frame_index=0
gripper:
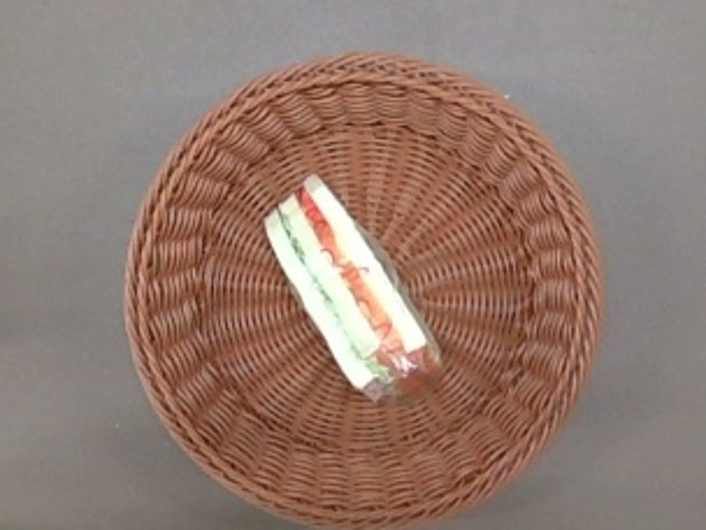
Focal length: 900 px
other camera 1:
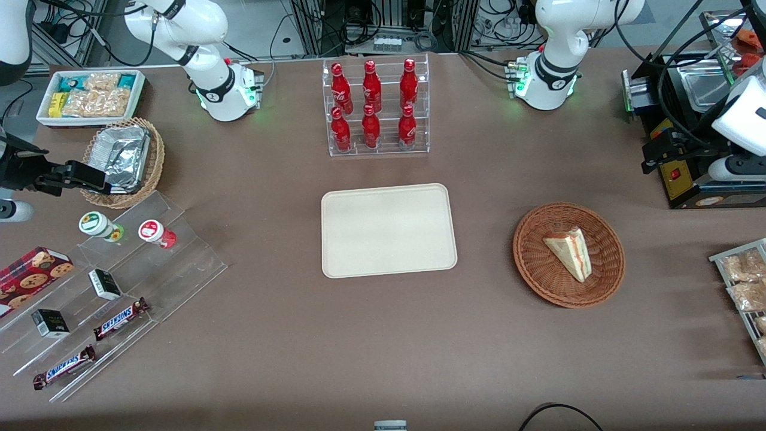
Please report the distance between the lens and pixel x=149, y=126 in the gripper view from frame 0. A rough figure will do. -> About 61 cm from the camera.
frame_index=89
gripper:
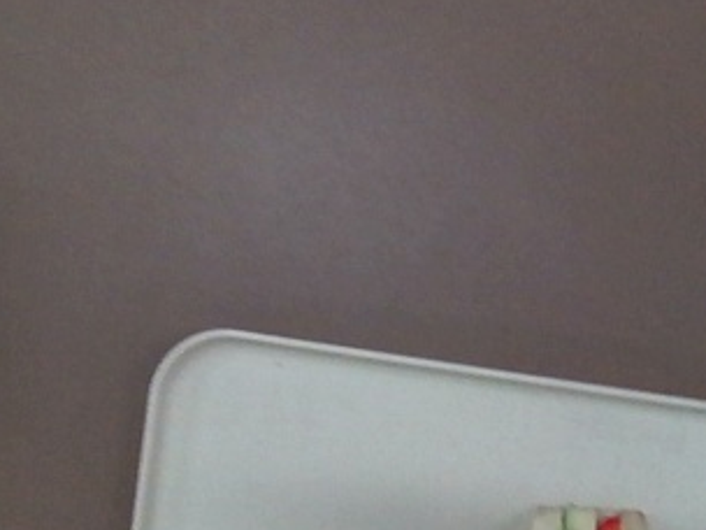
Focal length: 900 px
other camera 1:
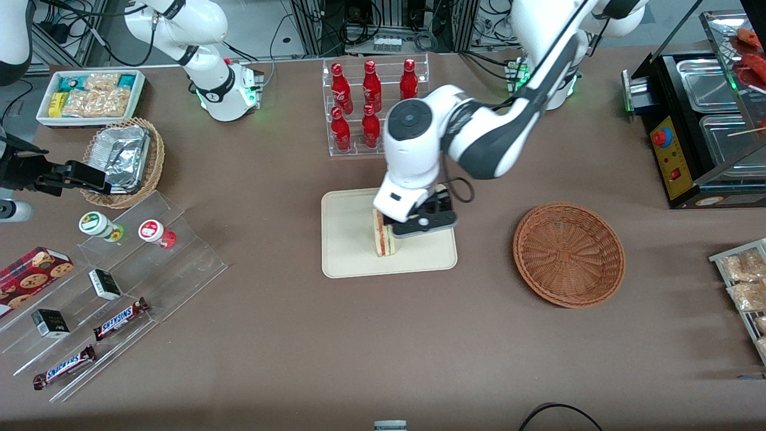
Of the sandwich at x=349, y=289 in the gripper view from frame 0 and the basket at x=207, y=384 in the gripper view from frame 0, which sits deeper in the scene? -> The basket is the farther one.
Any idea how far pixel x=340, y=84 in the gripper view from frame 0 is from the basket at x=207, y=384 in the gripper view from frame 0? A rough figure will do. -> That's roughly 21 cm.
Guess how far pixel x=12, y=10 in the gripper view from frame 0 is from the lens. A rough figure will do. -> Roughly 61 cm.
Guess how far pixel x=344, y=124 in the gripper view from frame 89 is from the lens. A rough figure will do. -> The camera is 40 cm from pixel x=344, y=124 in the gripper view from frame 89.
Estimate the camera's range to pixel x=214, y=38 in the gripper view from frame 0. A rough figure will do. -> About 60 cm.
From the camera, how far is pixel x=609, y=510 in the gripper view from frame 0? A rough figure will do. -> Pixel x=609, y=510 in the gripper view from frame 0 sits about 62 cm away.
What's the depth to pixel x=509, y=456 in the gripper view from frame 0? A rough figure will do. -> Close to 56 cm.
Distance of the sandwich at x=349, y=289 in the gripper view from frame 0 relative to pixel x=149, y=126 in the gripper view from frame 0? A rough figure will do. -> Best guess: 19 cm.
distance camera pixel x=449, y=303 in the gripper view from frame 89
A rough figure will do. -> It's about 39 cm away.
